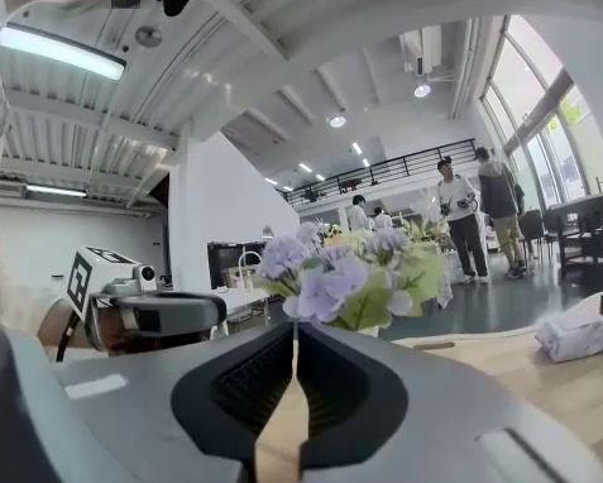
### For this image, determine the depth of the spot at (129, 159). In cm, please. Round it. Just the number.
241

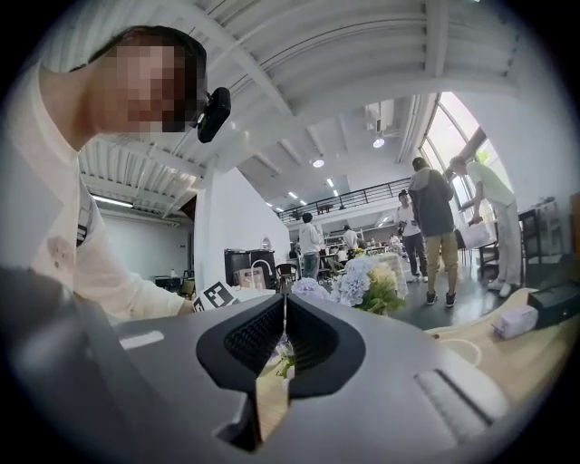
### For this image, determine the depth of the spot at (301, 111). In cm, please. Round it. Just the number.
133

